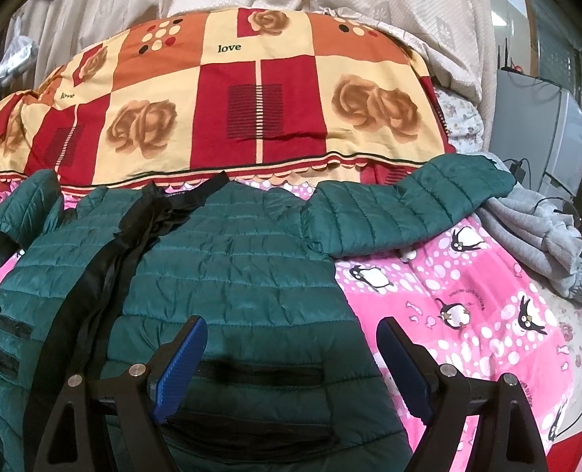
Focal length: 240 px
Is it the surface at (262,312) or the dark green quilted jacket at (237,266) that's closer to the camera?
The surface at (262,312), it seems.
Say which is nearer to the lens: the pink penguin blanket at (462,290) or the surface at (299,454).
the surface at (299,454)
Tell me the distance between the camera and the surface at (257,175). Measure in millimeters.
Approximately 470 mm.
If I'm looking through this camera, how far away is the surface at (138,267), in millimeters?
Close to 206 mm.
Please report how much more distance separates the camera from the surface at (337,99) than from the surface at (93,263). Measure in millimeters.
My estimate is 271 mm.
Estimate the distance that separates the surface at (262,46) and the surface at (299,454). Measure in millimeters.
About 677 mm, straight-line.
